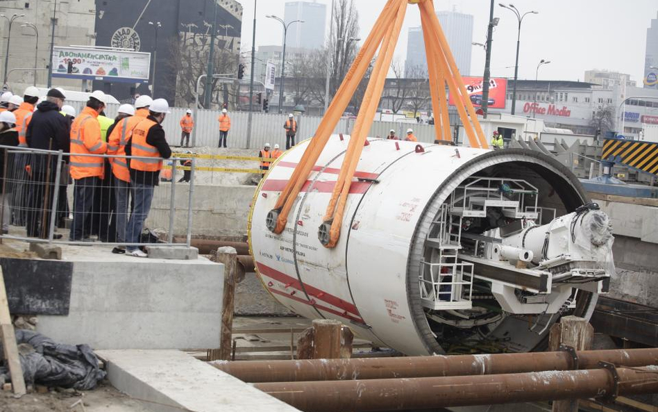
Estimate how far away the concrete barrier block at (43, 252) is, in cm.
875.8
